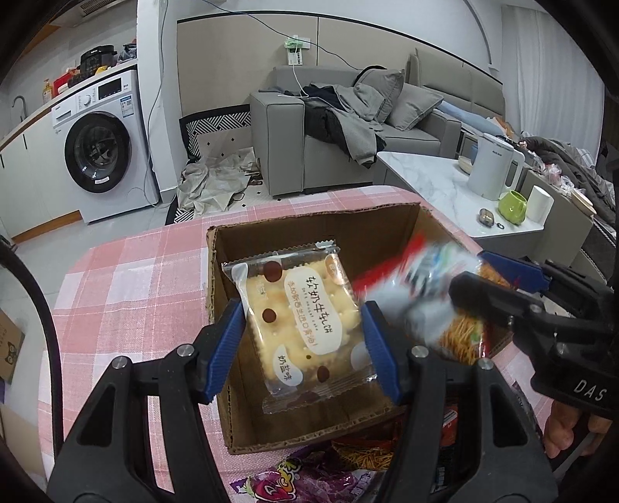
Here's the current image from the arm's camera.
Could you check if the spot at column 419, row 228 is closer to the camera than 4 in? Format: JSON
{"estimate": false}
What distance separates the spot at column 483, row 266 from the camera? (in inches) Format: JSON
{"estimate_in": 4.7}
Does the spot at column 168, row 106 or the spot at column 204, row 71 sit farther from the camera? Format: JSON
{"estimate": "spot at column 204, row 71"}
